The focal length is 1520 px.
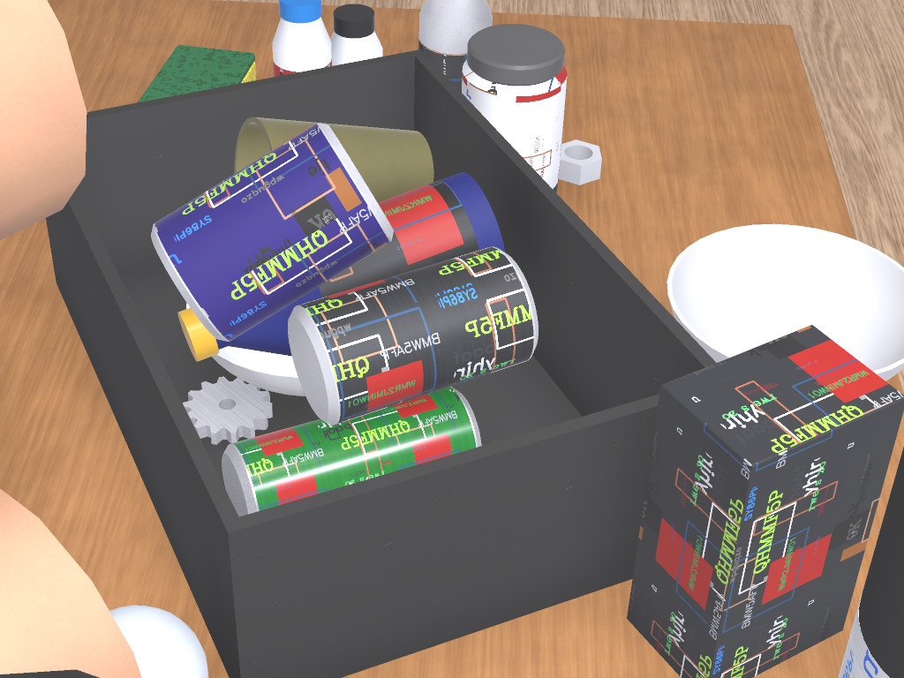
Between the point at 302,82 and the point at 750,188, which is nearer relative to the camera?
the point at 302,82

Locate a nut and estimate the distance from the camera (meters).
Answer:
(579, 162), 1.102 meters

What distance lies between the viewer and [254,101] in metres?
0.97

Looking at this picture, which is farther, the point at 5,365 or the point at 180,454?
the point at 5,365

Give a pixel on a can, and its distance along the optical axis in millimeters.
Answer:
(271, 233), 771 millimeters

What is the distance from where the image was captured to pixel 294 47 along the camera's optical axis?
107.8 cm

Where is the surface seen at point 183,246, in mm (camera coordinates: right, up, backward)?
(-137, 47, -773)

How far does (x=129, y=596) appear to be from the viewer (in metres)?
0.78

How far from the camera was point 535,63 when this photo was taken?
39.67 inches

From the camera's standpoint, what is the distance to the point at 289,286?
2.582ft

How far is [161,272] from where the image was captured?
1.00m

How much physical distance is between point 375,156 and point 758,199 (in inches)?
13.47

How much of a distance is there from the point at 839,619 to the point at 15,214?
51.1 centimetres

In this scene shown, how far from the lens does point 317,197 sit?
77.1cm

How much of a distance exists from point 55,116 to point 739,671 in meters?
0.48

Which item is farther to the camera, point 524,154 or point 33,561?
point 524,154

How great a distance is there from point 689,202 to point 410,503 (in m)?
0.48

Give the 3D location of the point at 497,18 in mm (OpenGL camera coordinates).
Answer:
(40, 280, -1322)

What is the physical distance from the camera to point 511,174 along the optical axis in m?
0.91
